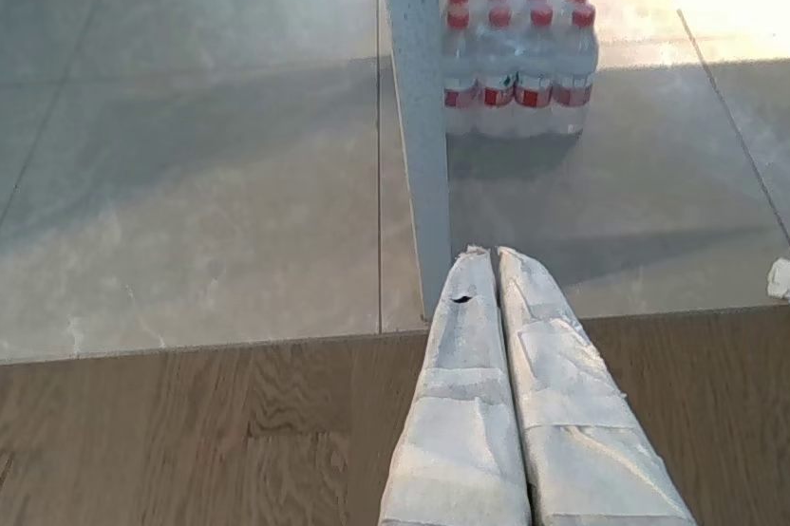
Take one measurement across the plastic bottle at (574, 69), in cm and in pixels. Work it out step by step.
Physical span ≈ 20.7 cm
Edge pixels: (571, 133), (578, 5)
Span in the image = √((578 - 571)² + (133 - 5)²) = 128 px
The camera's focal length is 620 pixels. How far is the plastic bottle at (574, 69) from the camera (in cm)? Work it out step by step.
Depth = focal length × physical span / span in the image = 620 × 20.7 / 128 = 100.3 cm
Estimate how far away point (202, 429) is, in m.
0.797
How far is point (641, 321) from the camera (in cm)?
86.6
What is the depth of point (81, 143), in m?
1.106
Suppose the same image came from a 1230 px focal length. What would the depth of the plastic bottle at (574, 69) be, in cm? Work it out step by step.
Depth = focal length × physical span / span in the image = 1230 × 20.7 / 128 = 198.9 cm
